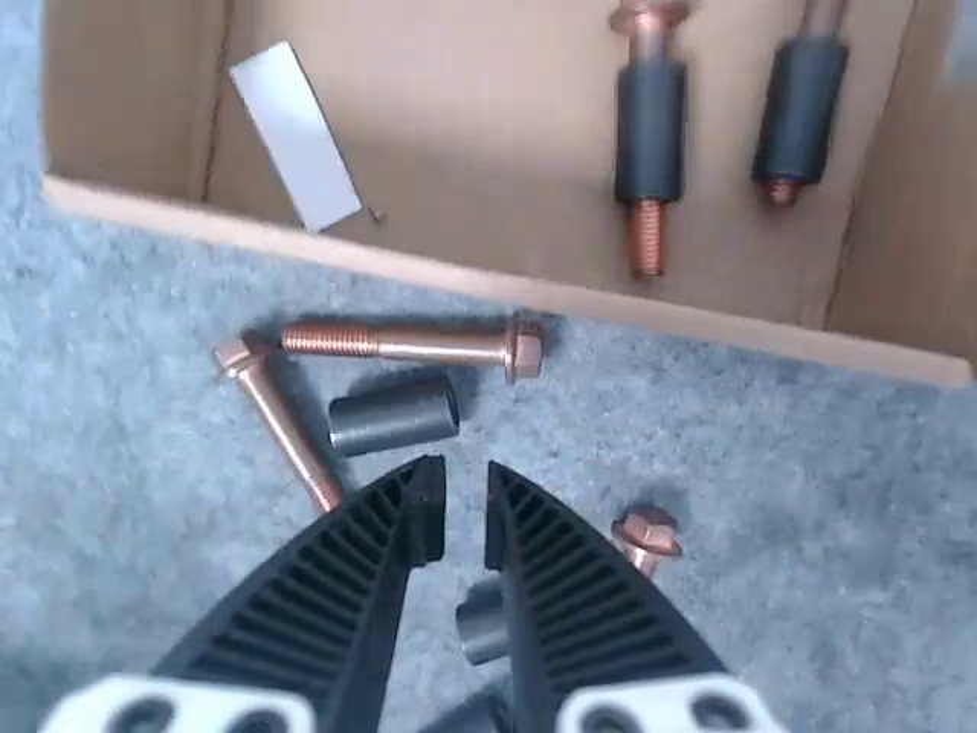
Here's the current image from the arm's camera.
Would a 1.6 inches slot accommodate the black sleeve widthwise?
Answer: yes
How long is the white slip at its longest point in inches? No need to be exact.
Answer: 2 inches
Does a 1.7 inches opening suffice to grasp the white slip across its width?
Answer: yes
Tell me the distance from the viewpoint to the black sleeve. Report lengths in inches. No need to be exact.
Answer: 7 inches
